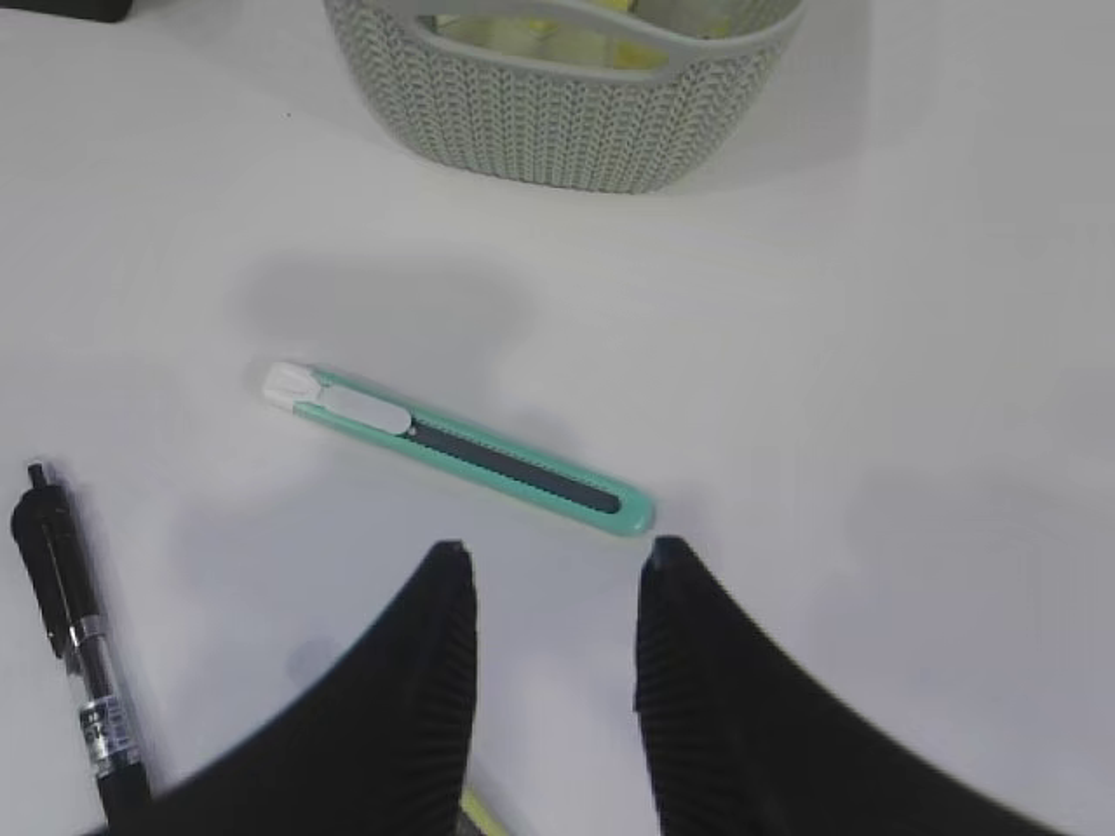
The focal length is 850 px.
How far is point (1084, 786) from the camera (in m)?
0.25
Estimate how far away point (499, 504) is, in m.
0.27
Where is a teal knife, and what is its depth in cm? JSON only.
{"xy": [462, 450], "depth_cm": 26.9}
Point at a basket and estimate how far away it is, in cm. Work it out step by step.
Location: (558, 105)
Edges: (364, 97), (755, 97)
Apparent size = 755 - 364 = 391 px
Physical size ~ 12.6 cm
Depth = focal length * physical size / apparent size = 850 * 12.6 / 391 = 27.4 cm
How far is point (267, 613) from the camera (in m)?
0.26
